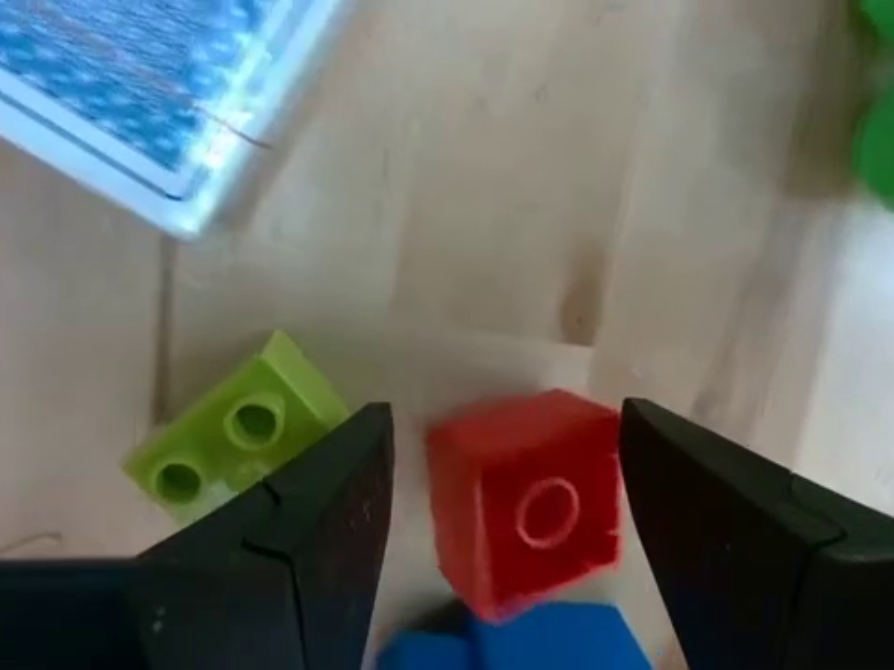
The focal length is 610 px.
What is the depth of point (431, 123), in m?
0.116
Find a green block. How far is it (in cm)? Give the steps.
Position in the image: (274, 408)
Edge pixels: (159, 503), (316, 370)
Apparent size = sqrt((316 - 159)^2 + (503 - 370)^2) = 206 px
Actual size: about 3.4 cm
Distance from the camera = focal length * actual size / apparent size = 610 * 3.4 / 206 = 10.1 cm
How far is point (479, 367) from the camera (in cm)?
12.8
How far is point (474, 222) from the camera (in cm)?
12.1
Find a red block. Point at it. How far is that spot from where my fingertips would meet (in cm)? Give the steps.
Where the fingertips would meet: pixel (518, 435), depth: about 10.9 cm
Red block: pixel (524, 464), depth: about 10.4 cm
Forward = object depth - fingertip depth = 10.4 - 10.9 = -0.5 cm
Right of the fingertips: about 0.0 cm
Down from the fingertips: about 0.4 cm
Distance = sqrt(forward^2 + right^2 + down^2) = sqrt((-0.5)^2 + 0.0^2 + 0.4^2) = 0.6 cm
